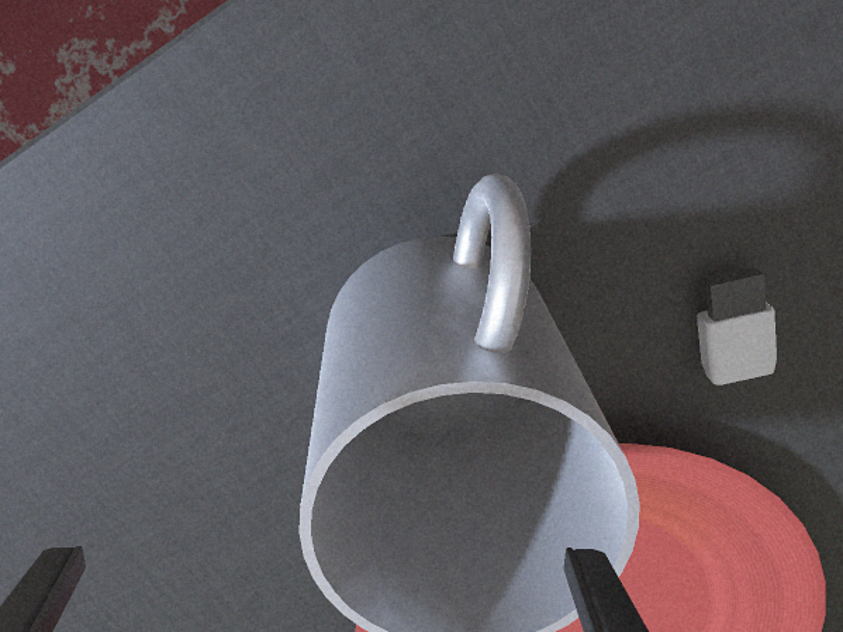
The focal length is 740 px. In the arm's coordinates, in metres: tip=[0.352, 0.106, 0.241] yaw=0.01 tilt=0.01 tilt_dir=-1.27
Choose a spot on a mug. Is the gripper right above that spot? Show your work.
Mug: pixel (458, 466)
Going straight down, the gripper lands at: (351, 270)
Error right in the picture ≈ 0.040 m
Error up in the picture ≈ -0.069 m
Picture right, in the arm's axes = (cos(yaw), sin(yaw)) = (cos(0.01), sin(0.01)) = (1.000, 0.010)
Picture up, in the arm's axes = (-sin(yaw), cos(yaw)) = (-0.010, 1.000)
Move = error right × picture right + error up × picture up = 0.040 × (1.000, 0.010) + (-0.069) × (-0.010, 1.000) = (0.041, -0.069) m
Target = tip + move = (0.352, 0.106) + (0.041, -0.069) = (0.393, 0.037) m
Length of the move = √(0.041² + (-0.069)²) = 0.080 m
Lined up (within 0.02 m)? 0.080 ≥ 0.02, so no
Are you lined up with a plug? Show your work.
Plug: pixel (736, 327)
Going straight down, the gripper lands at: (351, 270)
Error right in the picture ≈ 0.144 m
Error up in the picture ≈ -0.018 m
Picture right, in the arm's axes = (cos(yaw), sin(yaw)) = (cos(0.01), sin(0.01)) = (1.000, 0.010)
Picture up, in the arm's axes = (-sin(yaw), cos(yaw)) = (-0.010, 1.000)
Move = error right × picture right + error up × picture up = 0.144 × (1.000, 0.010) + (-0.018) × (-0.010, 1.000) = (0.144, -0.017) m
Target = tip + move = (0.352, 0.106) + (0.144, -0.017) = (0.496, 0.089) m
Length of the move = √(0.144² + (-0.017)²) = 0.145 m
Lined up (within 0.02 m)? 0.145 ≥ 0.02, so no
